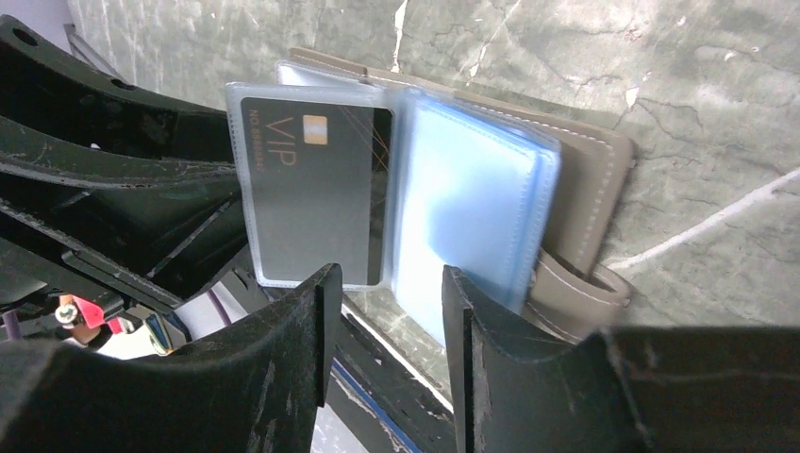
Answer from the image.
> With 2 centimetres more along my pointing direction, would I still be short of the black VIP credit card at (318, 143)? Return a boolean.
true
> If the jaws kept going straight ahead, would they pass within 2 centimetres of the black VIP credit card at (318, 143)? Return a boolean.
false
